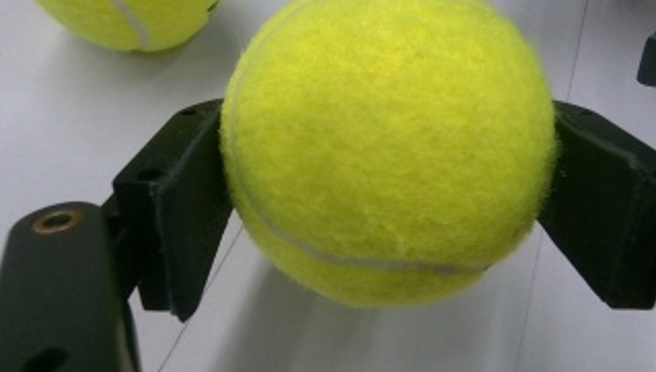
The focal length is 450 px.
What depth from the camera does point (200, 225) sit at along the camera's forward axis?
87 millimetres

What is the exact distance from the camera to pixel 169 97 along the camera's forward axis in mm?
161

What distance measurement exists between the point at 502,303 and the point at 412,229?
87mm

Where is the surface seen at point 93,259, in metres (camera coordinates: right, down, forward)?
(-0.033, 0.010, 0.065)

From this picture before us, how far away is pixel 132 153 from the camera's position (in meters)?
0.150

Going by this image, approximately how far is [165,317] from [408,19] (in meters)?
0.103

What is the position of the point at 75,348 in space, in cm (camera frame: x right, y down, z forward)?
(-2.8, 1.8, 5.2)

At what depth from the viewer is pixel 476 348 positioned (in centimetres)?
13.2

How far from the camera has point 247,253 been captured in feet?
0.453

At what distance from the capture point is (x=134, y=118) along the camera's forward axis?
0.511 feet

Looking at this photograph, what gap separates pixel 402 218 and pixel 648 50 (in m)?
0.105

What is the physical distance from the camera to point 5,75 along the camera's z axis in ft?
0.522

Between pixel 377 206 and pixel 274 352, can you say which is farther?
pixel 274 352

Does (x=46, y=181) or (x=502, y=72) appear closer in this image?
(x=502, y=72)

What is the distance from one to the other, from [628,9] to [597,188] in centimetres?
19.3

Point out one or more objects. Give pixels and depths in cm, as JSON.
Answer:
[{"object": "ball", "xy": [389, 138], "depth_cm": 6.7}]

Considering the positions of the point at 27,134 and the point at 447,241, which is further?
the point at 27,134

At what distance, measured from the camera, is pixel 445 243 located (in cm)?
7.0
